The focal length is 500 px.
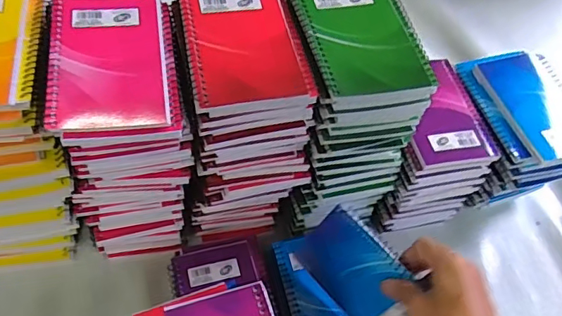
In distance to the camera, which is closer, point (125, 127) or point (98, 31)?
point (125, 127)

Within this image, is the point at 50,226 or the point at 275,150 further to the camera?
the point at 50,226

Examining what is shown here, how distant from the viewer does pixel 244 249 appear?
51.3 centimetres

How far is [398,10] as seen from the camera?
0.44 metres

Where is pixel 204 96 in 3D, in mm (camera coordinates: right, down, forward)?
(-55, -44, 359)

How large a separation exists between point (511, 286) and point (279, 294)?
276mm

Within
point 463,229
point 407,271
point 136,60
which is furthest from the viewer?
point 463,229

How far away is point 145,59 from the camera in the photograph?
14.63 inches

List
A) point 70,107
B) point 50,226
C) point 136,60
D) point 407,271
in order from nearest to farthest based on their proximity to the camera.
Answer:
point 70,107 → point 136,60 → point 407,271 → point 50,226

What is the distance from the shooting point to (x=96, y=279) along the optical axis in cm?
51.8

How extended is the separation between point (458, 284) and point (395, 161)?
151mm

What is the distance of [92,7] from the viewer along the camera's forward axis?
392 mm

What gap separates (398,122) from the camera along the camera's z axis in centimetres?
43.2

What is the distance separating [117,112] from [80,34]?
0.264 ft

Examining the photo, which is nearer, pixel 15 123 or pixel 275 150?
pixel 15 123

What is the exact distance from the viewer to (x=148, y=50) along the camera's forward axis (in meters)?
0.38

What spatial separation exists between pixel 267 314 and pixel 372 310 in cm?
13.6

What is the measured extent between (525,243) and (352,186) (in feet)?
0.84

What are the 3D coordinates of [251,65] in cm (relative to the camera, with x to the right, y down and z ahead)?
(-2.2, -7.0, 37.9)

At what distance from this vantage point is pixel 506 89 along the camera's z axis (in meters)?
0.54

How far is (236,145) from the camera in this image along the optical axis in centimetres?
40.5

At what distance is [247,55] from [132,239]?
0.861 ft

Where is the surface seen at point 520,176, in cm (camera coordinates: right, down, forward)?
(24.6, 1.9, 53.1)
